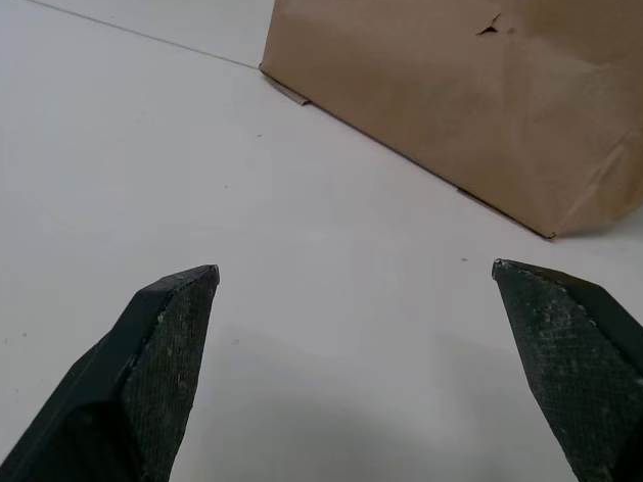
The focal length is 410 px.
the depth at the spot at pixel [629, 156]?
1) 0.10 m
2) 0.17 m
2) 0.17 m
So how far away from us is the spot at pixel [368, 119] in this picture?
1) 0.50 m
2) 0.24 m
2) 0.24 m
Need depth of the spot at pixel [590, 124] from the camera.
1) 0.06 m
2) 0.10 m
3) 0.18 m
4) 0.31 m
3) 0.18 m
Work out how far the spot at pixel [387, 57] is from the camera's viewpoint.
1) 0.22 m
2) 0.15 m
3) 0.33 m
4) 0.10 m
1) 0.22 m
